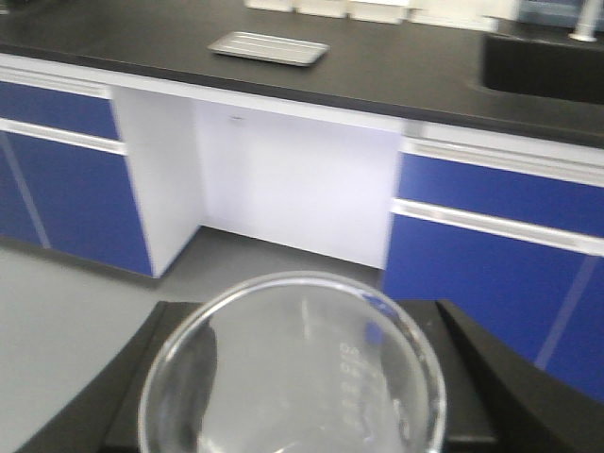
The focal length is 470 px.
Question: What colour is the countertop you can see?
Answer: Black or very dark

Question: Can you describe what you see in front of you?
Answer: I see a dark countertop with a flat tray on it, blue and white panels beneath it, a grey floor, and a rounded, pale translucent object with dark parts on either side close to the camera.

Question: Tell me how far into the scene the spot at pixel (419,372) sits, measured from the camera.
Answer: 3.6 in or so.

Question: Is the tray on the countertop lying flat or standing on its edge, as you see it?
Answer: It is lying flat.

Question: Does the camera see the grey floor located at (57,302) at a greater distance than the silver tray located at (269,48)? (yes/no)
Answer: Yes.

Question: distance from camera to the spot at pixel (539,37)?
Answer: The camera is 47.4 in from the spot at pixel (539,37).

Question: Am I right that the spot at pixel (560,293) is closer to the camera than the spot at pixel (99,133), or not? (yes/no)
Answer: Yes.

